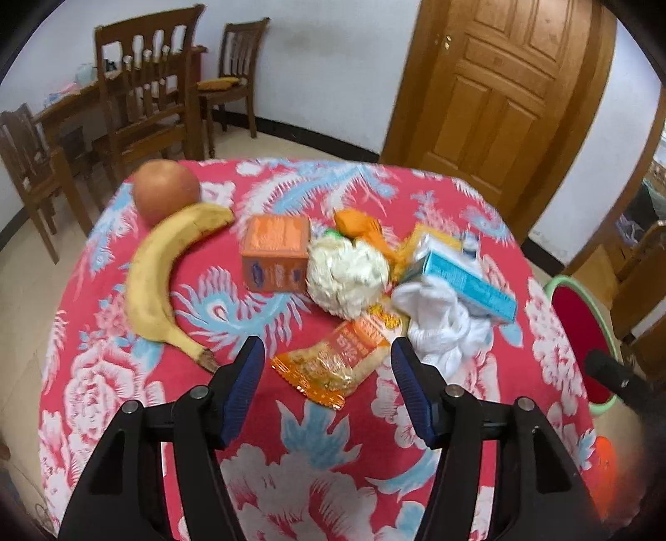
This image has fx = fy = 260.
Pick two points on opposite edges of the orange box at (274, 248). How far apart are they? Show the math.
Physical span ≈ 6.0 cm
Endpoints: (273, 292), (276, 214)
Span in the image = √((276 − 273)² + (292 − 214)²) = 78 px
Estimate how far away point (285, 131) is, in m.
1.578
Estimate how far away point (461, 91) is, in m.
1.010
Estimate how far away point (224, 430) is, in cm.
6.2
